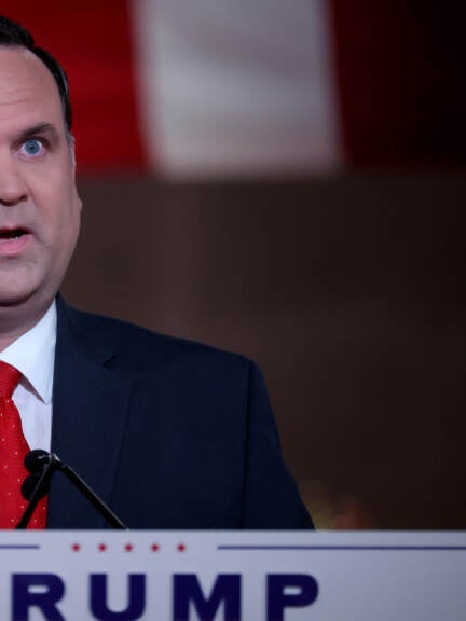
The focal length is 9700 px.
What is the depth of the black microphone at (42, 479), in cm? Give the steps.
Edge pixels: (15, 527), (128, 527)
Actual span across the view ≈ 9.1 cm
Span in pixels = 128 − 15 = 113 px
Depth = focal length × actual span / span in pixels = 9700 × 9.1 / 113 = 781.2 cm
